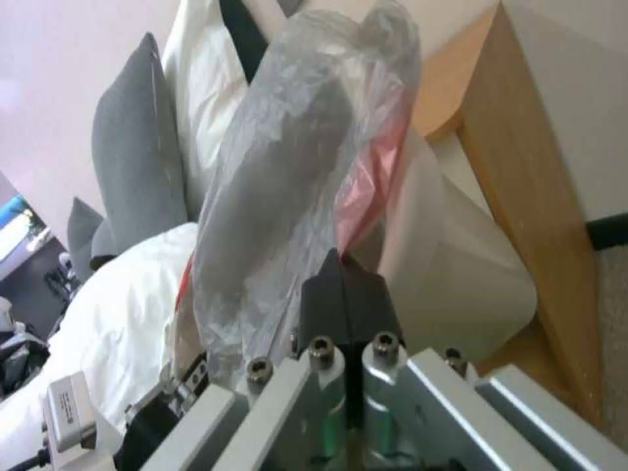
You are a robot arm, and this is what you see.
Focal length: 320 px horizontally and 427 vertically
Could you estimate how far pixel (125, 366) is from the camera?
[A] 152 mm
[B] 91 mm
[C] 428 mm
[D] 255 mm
[C]
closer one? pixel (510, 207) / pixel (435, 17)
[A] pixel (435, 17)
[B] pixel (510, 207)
[B]
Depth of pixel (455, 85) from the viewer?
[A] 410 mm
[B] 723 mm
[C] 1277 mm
[A]
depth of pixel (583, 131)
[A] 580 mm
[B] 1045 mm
[A]
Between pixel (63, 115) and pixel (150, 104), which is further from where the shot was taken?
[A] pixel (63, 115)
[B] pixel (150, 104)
[A]
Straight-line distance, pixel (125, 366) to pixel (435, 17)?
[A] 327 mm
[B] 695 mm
[B]
